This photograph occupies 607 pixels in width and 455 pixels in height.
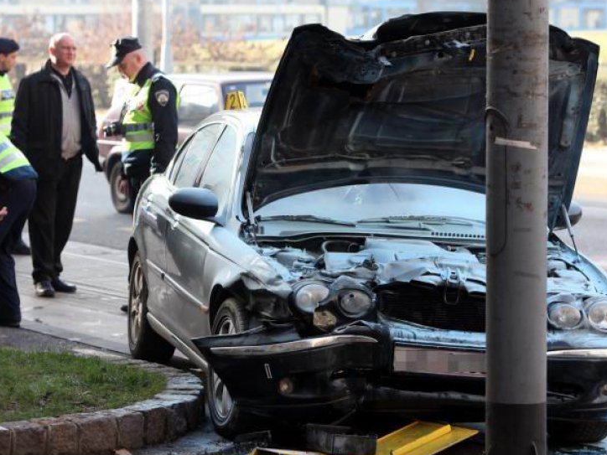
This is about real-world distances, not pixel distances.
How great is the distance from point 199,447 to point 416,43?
7.09 feet

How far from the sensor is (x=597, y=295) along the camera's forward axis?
650cm

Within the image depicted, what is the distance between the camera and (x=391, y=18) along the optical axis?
724 cm

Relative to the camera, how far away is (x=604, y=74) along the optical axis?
33.4 m

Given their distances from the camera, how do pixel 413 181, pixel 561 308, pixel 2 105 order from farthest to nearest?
pixel 2 105 → pixel 413 181 → pixel 561 308

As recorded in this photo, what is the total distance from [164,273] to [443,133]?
1.70 m

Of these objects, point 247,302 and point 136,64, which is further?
point 136,64

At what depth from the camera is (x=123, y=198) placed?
17223 millimetres

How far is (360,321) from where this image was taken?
6179mm

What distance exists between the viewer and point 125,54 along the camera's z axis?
1116cm

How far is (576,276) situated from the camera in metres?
6.76

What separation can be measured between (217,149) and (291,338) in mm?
2040

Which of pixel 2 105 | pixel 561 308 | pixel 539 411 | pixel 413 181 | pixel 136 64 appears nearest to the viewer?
pixel 539 411

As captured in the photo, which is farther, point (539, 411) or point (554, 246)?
point (554, 246)

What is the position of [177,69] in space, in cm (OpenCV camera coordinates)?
(-328, -412, 3854)

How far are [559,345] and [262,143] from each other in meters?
1.93

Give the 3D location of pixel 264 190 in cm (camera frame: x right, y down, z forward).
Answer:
(-19, -18, 740)

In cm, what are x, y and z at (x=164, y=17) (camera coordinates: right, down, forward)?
(-285, -432, 3046)

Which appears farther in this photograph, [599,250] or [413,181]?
[599,250]

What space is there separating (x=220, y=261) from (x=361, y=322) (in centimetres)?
104

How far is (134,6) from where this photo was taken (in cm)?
2552

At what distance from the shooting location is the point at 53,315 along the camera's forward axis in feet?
33.9

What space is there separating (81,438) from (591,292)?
2.31m
